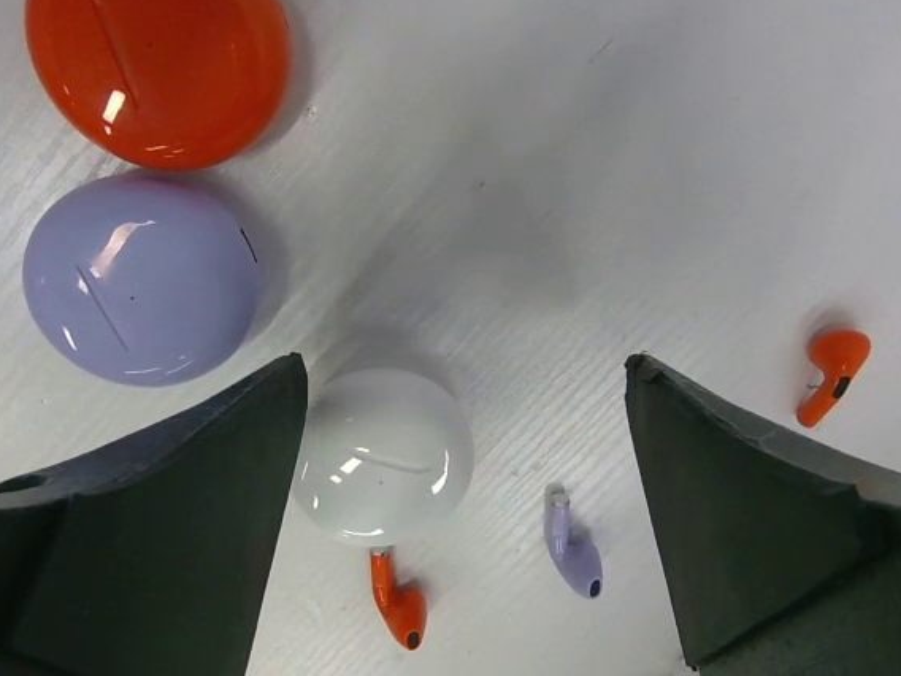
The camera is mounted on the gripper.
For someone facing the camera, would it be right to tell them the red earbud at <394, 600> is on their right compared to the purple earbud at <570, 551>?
yes
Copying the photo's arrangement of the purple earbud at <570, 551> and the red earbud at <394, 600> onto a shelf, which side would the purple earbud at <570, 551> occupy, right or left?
right
